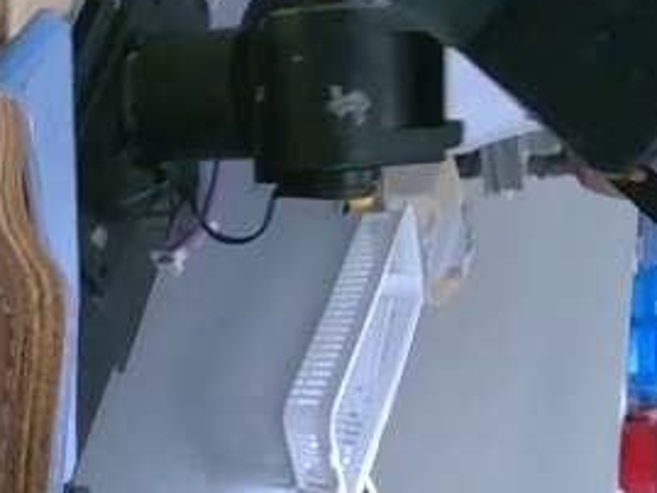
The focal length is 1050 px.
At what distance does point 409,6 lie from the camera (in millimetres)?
171

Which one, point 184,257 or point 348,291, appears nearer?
point 184,257

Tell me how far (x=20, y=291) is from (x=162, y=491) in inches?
19.46

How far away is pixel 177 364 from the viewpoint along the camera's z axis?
58.8cm

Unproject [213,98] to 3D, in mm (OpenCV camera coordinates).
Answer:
(-54, -67, 483)

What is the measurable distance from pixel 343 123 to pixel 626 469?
2540 millimetres

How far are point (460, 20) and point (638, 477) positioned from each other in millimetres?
2786

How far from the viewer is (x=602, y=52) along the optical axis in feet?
0.666

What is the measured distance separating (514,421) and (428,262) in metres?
1.924

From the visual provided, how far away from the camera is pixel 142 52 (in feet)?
1.645

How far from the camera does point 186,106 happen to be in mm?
487

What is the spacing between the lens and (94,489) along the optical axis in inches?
19.44

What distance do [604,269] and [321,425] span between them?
95.49 inches

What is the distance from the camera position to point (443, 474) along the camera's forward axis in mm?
2771

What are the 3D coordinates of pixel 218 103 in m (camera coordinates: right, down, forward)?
(-0.051, -0.064, 0.483)

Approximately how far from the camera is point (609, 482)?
8.925 ft

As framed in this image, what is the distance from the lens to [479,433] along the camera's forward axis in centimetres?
282.4

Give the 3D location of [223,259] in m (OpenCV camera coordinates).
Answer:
(-0.066, 0.008, 0.649)

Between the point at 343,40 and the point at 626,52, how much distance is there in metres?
0.256
